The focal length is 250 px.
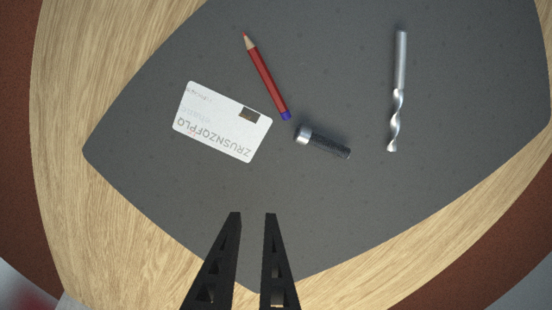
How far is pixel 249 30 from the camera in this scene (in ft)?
0.625

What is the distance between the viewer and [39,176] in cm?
27.6

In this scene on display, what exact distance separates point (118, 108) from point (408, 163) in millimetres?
318

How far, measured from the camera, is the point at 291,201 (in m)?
0.281

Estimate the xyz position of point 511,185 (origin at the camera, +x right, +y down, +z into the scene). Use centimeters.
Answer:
(37.9, 4.9, 27.8)

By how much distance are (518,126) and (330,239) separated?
309 mm

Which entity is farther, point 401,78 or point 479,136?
point 479,136

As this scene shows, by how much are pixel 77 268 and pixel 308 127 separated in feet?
1.930

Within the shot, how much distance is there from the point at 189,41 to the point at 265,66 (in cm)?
7.1

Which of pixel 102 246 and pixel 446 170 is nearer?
pixel 446 170

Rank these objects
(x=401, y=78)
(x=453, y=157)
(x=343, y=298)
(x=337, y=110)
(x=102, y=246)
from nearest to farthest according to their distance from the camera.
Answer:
1. (x=401, y=78)
2. (x=337, y=110)
3. (x=453, y=157)
4. (x=102, y=246)
5. (x=343, y=298)

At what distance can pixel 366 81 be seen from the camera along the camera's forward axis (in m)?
0.211

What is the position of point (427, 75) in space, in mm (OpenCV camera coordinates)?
(146, -77, 204)

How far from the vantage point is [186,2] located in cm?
17.8

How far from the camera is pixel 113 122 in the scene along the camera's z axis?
232mm

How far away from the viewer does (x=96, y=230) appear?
327mm

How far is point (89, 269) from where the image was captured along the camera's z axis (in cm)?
39.9
